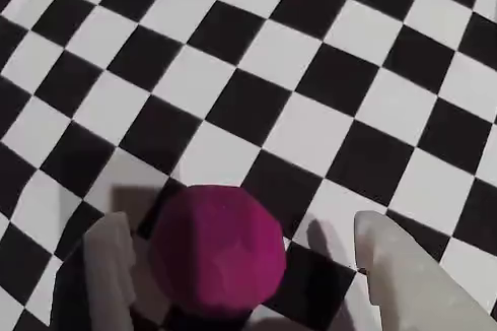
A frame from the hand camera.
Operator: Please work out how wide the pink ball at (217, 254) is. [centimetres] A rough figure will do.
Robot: 3 cm wide.
